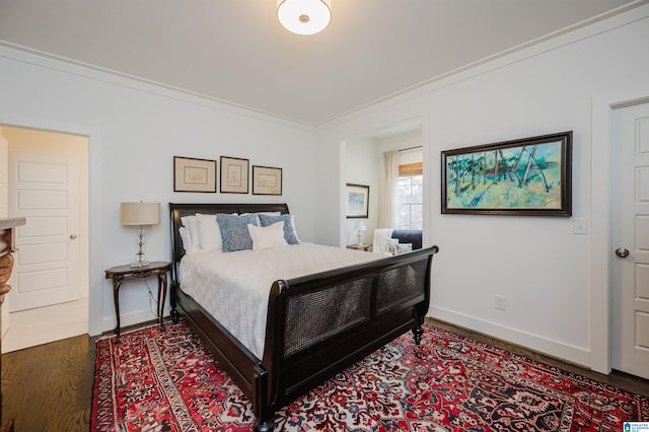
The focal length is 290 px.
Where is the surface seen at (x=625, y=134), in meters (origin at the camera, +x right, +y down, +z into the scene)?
(2.32, -0.63, 2.21)

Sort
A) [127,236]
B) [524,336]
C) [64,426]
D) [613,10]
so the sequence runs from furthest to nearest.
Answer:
1. [127,236]
2. [524,336]
3. [613,10]
4. [64,426]

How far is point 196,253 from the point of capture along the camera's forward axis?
3123 millimetres

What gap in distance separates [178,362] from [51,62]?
122 inches

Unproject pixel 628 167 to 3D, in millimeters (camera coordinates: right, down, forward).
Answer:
(2340, -371, 2203)

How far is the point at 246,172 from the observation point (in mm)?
4152

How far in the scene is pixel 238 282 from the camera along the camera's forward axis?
6.64 feet

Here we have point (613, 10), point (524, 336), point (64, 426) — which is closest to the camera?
point (64, 426)

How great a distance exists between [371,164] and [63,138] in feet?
16.8

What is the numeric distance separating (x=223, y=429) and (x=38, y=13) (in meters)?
3.24

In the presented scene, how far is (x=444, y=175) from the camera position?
10.5 feet

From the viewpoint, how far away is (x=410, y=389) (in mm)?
2055

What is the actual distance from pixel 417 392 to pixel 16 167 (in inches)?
198

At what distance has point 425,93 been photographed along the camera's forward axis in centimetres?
336

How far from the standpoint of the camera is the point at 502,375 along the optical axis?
2217 millimetres

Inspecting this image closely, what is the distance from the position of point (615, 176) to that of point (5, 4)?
475 cm

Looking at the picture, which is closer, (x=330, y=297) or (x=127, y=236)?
(x=330, y=297)

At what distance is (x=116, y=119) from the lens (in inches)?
123

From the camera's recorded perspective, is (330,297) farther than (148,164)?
No

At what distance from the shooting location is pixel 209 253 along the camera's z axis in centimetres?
311

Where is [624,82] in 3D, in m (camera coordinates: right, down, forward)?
(2.29, -1.02, 2.18)

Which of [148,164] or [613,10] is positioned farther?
[148,164]

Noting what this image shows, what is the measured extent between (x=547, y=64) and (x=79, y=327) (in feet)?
17.5
